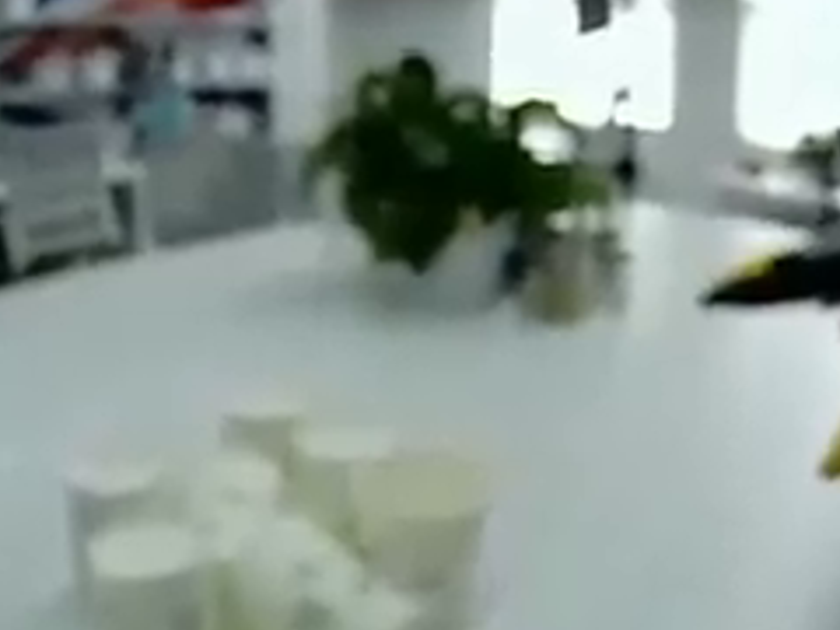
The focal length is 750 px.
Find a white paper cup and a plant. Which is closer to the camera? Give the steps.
White paper cup: at (148, 572), depth ≈ 30.0 cm
Plant: at (428, 159), depth ≈ 80.7 cm
Depths: 30.0 < 80.7
Closer to the camera: white paper cup
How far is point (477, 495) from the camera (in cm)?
36.3
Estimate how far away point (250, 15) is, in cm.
549.5
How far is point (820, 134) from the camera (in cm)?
320.0
